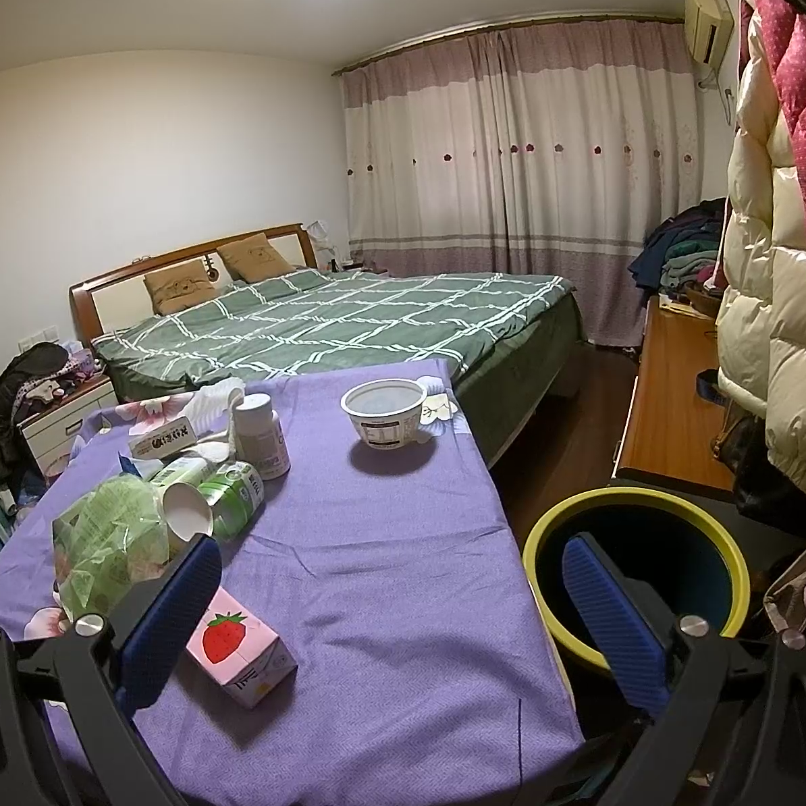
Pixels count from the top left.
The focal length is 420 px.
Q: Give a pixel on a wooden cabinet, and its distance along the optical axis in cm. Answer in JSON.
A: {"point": [672, 407], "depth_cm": 79.1}
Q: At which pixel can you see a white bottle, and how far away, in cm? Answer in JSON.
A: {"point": [260, 437], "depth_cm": 40.7}
